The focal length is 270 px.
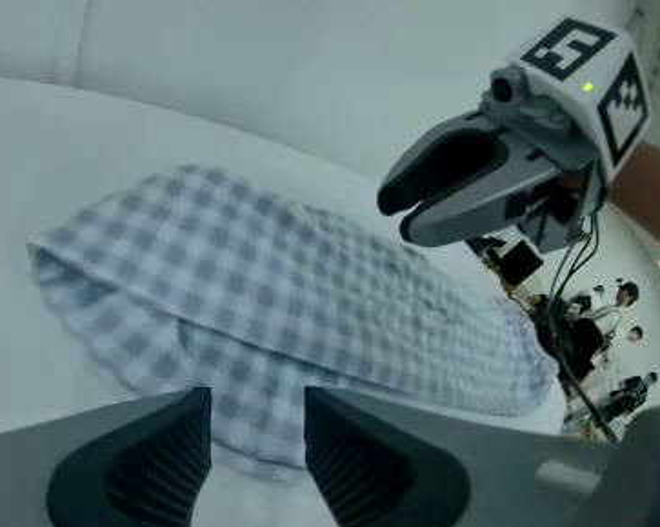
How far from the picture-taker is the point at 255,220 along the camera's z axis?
236 mm

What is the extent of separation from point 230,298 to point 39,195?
0.544 ft

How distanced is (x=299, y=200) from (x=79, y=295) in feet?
0.880

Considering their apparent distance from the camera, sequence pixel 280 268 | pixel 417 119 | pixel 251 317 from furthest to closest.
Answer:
pixel 417 119, pixel 280 268, pixel 251 317

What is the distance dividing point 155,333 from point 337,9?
547 mm

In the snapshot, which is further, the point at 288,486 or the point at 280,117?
the point at 280,117

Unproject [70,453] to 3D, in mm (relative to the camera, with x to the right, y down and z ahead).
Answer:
(-54, 43, 36)

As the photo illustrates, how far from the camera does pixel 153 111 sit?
29.1cm

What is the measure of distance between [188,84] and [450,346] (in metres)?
0.522

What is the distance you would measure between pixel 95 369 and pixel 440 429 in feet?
0.486

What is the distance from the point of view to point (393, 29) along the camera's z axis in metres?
0.454

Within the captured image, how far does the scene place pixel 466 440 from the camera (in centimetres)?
5.9

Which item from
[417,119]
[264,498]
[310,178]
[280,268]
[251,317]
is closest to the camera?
[264,498]

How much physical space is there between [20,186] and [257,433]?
0.790 ft

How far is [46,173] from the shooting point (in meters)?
0.139

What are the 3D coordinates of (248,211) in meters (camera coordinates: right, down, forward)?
(-0.072, -0.047, 0.236)

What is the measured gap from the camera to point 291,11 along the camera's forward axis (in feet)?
1.128

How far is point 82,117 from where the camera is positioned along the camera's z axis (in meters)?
0.202

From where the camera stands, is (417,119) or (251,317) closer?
(251,317)

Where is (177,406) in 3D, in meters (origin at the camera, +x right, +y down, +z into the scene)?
(-0.050, 0.050, 0.078)

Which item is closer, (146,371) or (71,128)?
(146,371)

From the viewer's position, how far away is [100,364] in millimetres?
104

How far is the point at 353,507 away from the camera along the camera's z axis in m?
0.071
